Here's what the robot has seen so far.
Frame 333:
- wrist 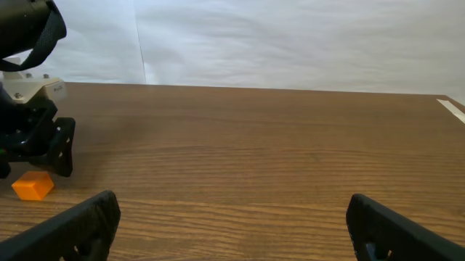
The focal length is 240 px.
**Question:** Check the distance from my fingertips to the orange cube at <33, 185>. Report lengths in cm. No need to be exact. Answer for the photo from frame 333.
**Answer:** Approximately 32 cm

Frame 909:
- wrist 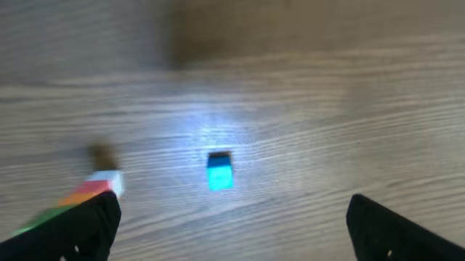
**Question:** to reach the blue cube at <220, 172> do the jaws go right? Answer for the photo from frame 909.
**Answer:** No

